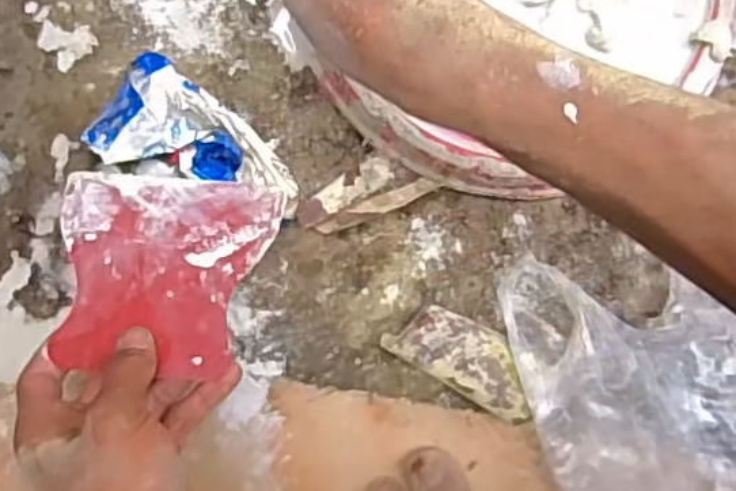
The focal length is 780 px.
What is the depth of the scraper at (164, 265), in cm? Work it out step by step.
Edges: (60, 220), (282, 220)
True span: about 12.4 cm
Span in the image = 282 - 60 = 222 px
Depth = focal length * true span / span in the image = 780 * 12.4 / 222 = 43.6 cm
